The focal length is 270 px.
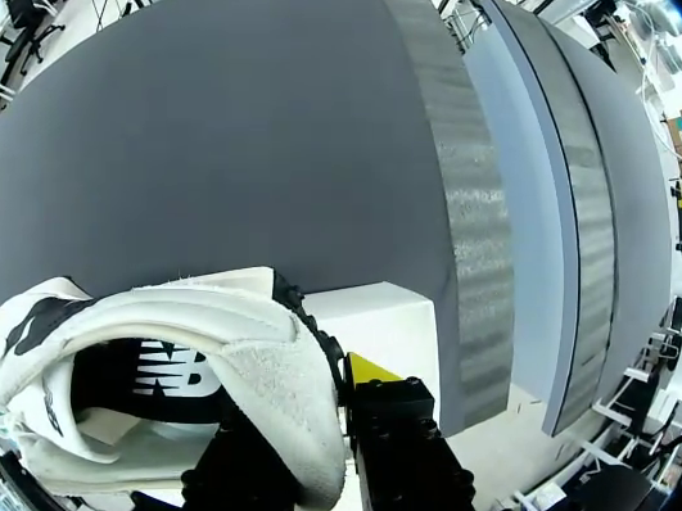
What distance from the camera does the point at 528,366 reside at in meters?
0.60

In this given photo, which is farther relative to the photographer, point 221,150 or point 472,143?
point 472,143

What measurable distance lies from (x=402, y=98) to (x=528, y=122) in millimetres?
417

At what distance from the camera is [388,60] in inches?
14.27

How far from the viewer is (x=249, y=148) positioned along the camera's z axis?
1.103 ft

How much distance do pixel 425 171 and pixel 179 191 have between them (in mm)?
354

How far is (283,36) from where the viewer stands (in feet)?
1.11

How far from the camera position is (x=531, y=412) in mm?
1320

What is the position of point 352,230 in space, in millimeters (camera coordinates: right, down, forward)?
(15, -33, 356)

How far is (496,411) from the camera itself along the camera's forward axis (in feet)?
1.32

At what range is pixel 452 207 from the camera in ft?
1.23

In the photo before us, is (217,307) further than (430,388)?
No

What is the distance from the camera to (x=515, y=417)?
1.29 metres

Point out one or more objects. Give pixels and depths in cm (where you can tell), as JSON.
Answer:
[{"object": "white shoebox", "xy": [370, 320], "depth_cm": 21.7}, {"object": "shoe", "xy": [165, 372]}]

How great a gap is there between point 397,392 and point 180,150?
0.40 metres

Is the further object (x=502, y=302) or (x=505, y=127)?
(x=505, y=127)

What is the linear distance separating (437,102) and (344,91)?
154 millimetres

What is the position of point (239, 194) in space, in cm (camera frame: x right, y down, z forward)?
(-13.4, -8.1, 33.5)
